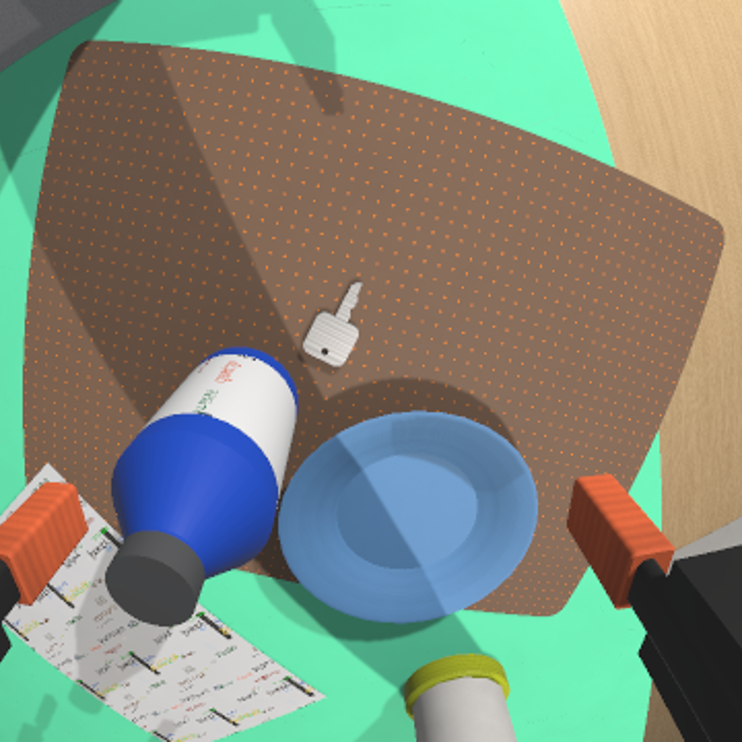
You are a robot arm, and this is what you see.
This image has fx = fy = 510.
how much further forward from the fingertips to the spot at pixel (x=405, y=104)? 18.5 cm
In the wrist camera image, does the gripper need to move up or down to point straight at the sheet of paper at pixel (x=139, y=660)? down
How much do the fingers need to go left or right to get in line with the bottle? left by 4.4 cm
